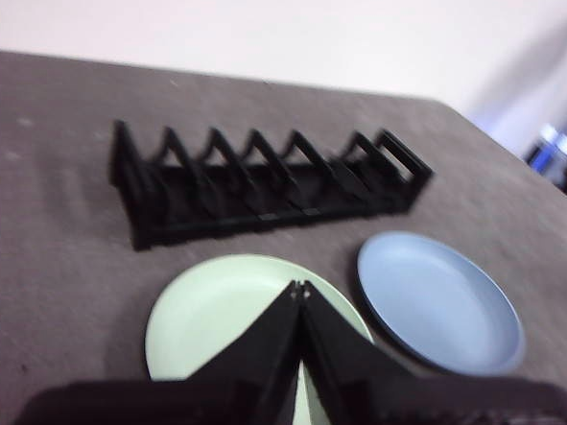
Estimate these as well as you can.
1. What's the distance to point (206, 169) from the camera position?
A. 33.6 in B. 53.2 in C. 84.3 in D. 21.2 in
D. 21.2 in
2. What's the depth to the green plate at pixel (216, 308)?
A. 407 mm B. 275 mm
A. 407 mm
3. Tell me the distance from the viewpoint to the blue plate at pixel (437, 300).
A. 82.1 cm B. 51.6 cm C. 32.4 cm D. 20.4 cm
B. 51.6 cm
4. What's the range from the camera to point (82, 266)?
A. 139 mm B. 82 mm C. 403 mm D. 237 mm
C. 403 mm
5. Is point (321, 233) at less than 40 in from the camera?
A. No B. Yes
B. Yes
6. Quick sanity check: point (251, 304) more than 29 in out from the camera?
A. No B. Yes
A. No
